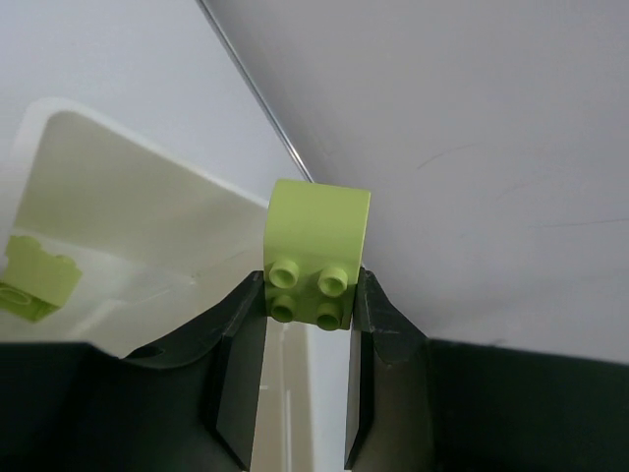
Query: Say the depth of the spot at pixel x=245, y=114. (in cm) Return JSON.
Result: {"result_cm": 37.0}
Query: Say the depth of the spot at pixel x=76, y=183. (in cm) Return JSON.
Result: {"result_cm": 16.3}
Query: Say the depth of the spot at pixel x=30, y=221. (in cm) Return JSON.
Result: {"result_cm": 18.2}
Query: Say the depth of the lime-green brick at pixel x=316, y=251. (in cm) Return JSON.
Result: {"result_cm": 12.6}
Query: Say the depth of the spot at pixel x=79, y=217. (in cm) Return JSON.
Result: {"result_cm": 18.5}
